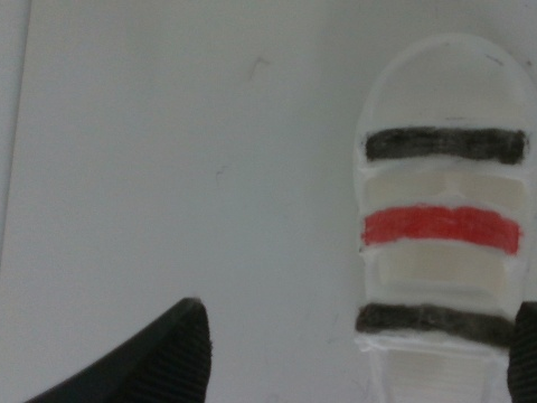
**Which way is the shoe near 444,213, left or right of the gripper jaws?**
right

**How far is it, along the gripper's heading, from the fingertips to the shoe near 444,213?**
roughly 1.3 cm

